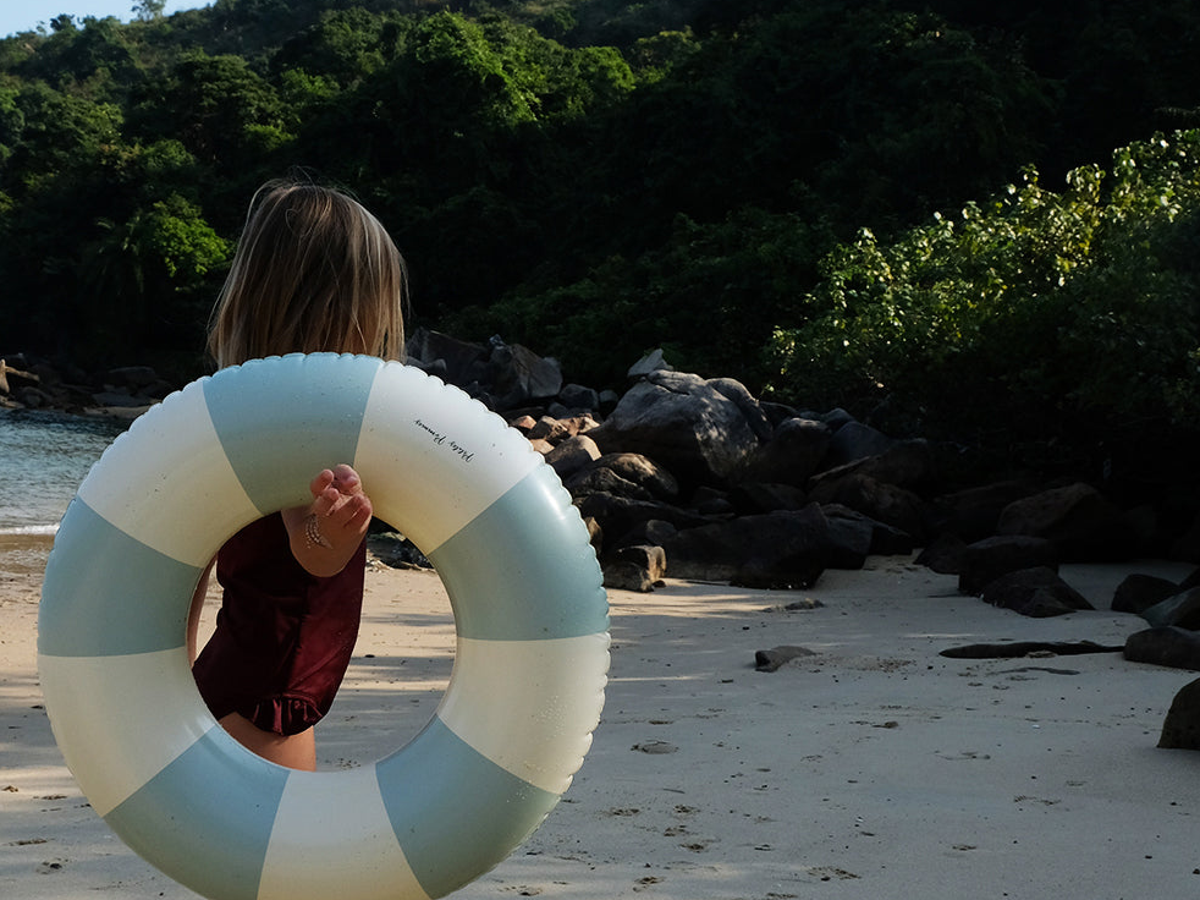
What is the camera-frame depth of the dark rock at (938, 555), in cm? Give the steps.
Edges: (917, 555), (964, 555)
True size across the line of sight ≈ 28.9 cm
Size in pixels = 964 - 917 = 47 px
Focal length ≈ 1510 px
Distance from the camera = focal length * true size / size in pixels = 1510 * 28.9 / 47 = 928.5 cm
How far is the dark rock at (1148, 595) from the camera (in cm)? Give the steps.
Edges: (1119, 583), (1177, 592)
True size across the line of sight ≈ 27.6 cm
Size in pixels = sqrt((1177 - 1119)^2 + (592 - 583)^2) = 59 px
Distance from the camera = focal length * true size / size in pixels = 1510 * 27.6 / 59 = 706.4 cm
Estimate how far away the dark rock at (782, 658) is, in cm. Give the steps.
Edges: (754, 666), (817, 654)
True size across the line of sight ≈ 25.0 cm
Size in pixels = sqrt((817 - 754)^2 + (666 - 654)^2) = 64 px
Distance from the camera = focal length * true size / size in pixels = 1510 * 25.0 / 64 = 589.8 cm
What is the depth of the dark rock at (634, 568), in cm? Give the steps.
Edges: (602, 568), (665, 568)
True size across the line of sight ≈ 37.3 cm
Size in pixels = 665 - 602 = 63 px
Distance from the camera = focal length * true size / size in pixels = 1510 * 37.3 / 63 = 894.0 cm
